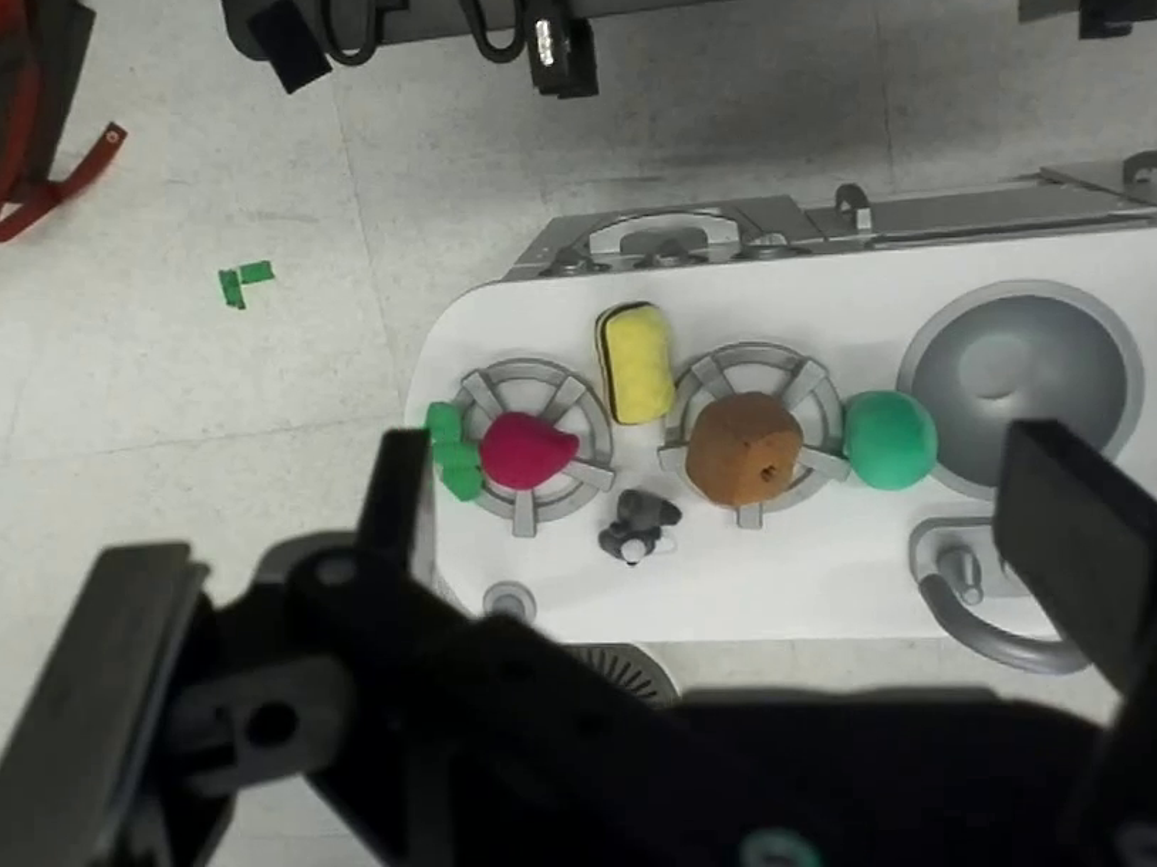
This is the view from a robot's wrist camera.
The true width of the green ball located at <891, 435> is 2.5 in.
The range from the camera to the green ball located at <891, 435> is 28.3 in.
